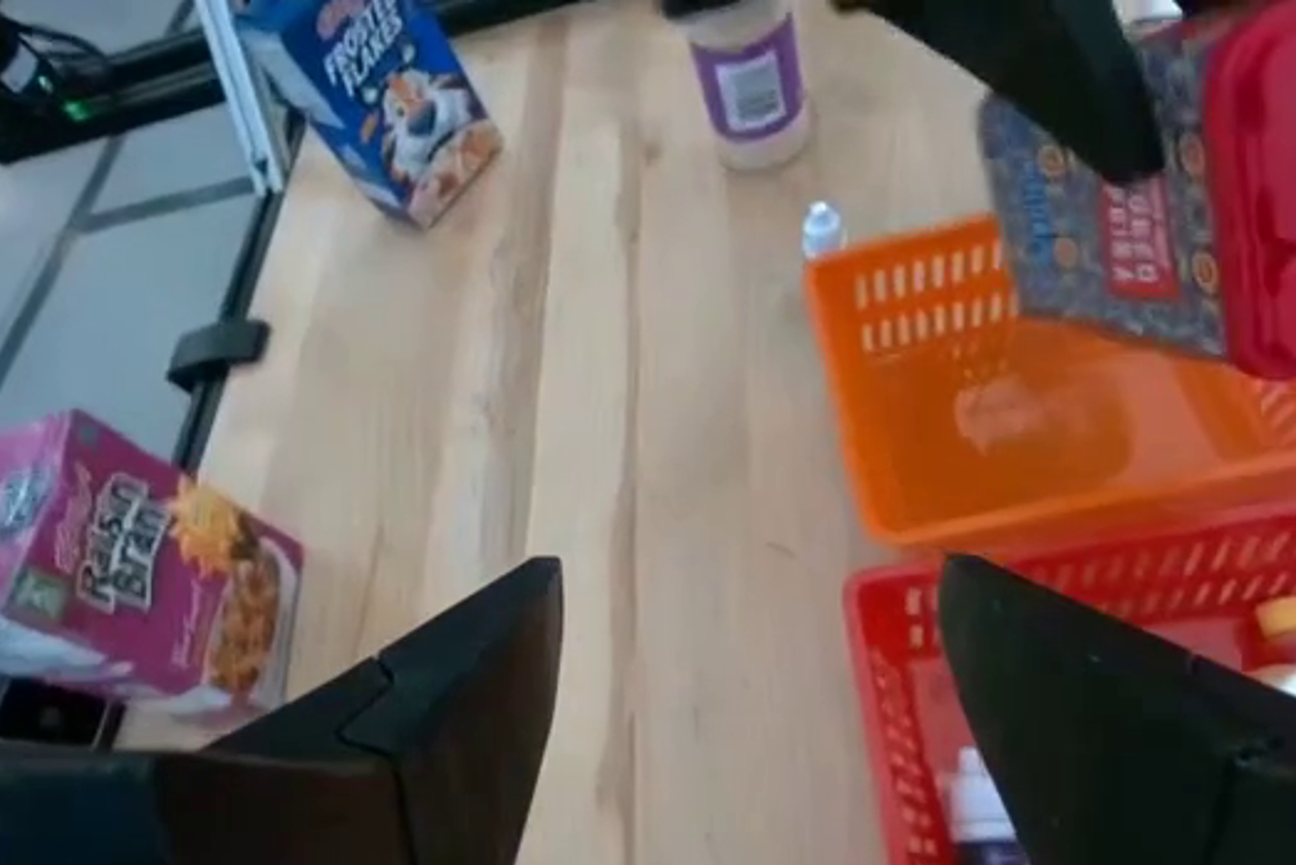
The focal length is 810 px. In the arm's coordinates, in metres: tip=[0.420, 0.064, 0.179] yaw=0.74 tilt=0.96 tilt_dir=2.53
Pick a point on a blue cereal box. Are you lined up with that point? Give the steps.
Blue cereal box: at (382, 102)
Spot straight below the gripper: (877, 801)
Offset right in the image ~ -0.186 m
Offset up in the image ~ 0.309 m
Image right, in the arm's axes = (cos(yaw), sin(yaw)) = (cos(0.74), sin(0.74)) = (0.738, 0.674)
Image up, in the arm's axes = (-sin(yaw), cos(yaw)) = (-0.674, 0.738)
Move = offset right * image right + offset up * image up = -0.186 * (0.738, 0.674) + 0.309 * (-0.674, 0.738) = (-0.346, 0.103) m
Goal = tip + move = (0.420, 0.064) + (-0.346, 0.103) = (0.074, 0.167) m
Length of the move = sqrt((-0.346)**2 + 0.103**2) = 0.361 m
Lined up (within 0.02 m)? 0.361 >= 0.02, so no
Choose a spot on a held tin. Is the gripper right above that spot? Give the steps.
Held tin: at (1101, 211)
Spot straight below the gripper: (877, 801)
Offset right in the image ~ 0.074 m
Offset up in the image ~ 0.096 m
Image right, in the arm's axes = (cos(yaw), sin(yaw)) = (cos(0.74), sin(0.74)) = (0.738, 0.674)
Image up, in the arm's axes = (-sin(yaw), cos(yaw)) = (-0.674, 0.738)
Move = offset right * image right + offset up * image up = 0.074 * (0.738, 0.674) + 0.096 * (-0.674, 0.738) = (-0.010, 0.121) m
Goal = tip + move = (0.420, 0.064) + (-0.010, 0.121) = (0.410, 0.185) m
Length of the move = sqrt((-0.010)**2 + 0.121**2) = 0.121 m
Lined up (within 0.02 m)? 0.121 >= 0.02, so no
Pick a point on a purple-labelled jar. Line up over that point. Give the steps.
Purple-labelled jar: at (747, 73)
Spot straight below the gripper: (877, 801)
Offset right in the image ~ -0.011 m
Offset up in the image ~ 0.281 m
Image right, in the arm's axes = (cos(yaw), sin(yaw)) = (cos(0.74), sin(0.74)) = (0.738, 0.674)
Image up, in the arm's axes = (-sin(yaw), cos(yaw)) = (-0.674, 0.738)
Move = offset right * image right + offset up * image up = -0.011 * (0.738, 0.674) + 0.281 * (-0.674, 0.738) = (-0.198, 0.200) m
Goal = tip + move = (0.420, 0.064) + (-0.198, 0.200) = (0.222, 0.264) m
Length of the move = sqrt((-0.198)**2 + 0.200**2) = 0.281 m
Lined up to begin with (within 0.02 m)? 0.281 >= 0.02, so no
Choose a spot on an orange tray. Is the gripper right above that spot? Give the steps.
Orange tray: at (1111, 397)
Spot straight below the gripper: (877, 801)
Offset right in the image ~ 0.102 m
Offset up in the image ~ 0.131 m
Image right, in the arm's axes = (cos(yaw), sin(yaw)) = (cos(0.74), sin(0.74)) = (0.738, 0.674)
Image up, in the arm's axes = (-sin(yaw), cos(yaw)) = (-0.674, 0.738)
Move = offset right * image right + offset up * image up = 0.102 * (0.738, 0.674) + 0.131 * (-0.674, 0.738) = (-0.013, 0.165) m
Goal = tip + move = (0.420, 0.064) + (-0.013, 0.165) = (0.407, 0.229) m
Length of the move = sqrt((-0.013)**2 + 0.165**2) = 0.166 m
Lined up (within 0.02 m)? 0.166 >= 0.02, so no
